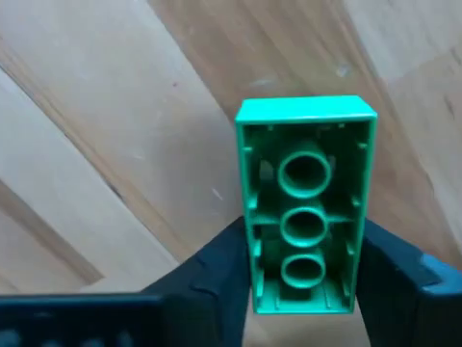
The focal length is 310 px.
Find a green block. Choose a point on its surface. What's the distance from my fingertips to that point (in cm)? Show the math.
Where the fingertips would meet: at (300, 228), depth ~ 10.9 cm
Green block: at (305, 201), depth ~ 8.2 cm
Forward = object depth - fingertip depth = 8.2 - 10.9 = -2.7 cm
Right of the fingertips ~ -0.1 cm
Down from the fingertips ~ -1.1 cm
Straight-line distance = sqrt(forward**2 + right**2 + down**2) = sqrt((-2.7)**2 + (-0.1)**2 + (-1.1)**2) = 2.9 cm
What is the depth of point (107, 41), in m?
0.084
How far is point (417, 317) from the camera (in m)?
0.060
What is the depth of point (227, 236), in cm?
8.7
